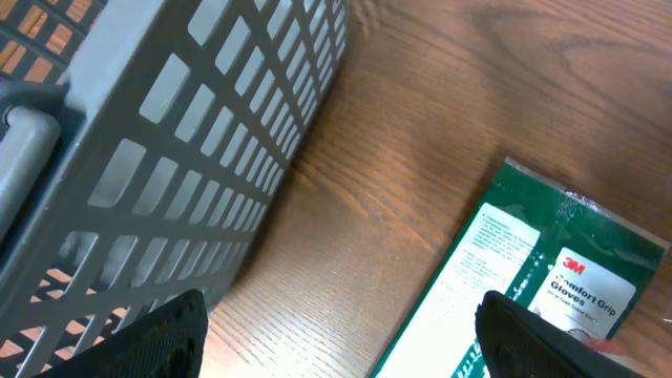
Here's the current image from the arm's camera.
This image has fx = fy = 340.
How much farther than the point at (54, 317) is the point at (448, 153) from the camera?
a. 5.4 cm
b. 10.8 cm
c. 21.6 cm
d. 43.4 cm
c.
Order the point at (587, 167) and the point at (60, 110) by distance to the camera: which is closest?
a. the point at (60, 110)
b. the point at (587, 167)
a.
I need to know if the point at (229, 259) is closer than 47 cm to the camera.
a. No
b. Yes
b.
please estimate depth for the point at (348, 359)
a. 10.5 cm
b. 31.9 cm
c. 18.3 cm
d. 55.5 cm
b.
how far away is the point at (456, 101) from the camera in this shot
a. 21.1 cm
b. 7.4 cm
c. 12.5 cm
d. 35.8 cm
d.
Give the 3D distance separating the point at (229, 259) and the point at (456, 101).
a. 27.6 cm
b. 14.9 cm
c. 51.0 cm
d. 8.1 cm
a.
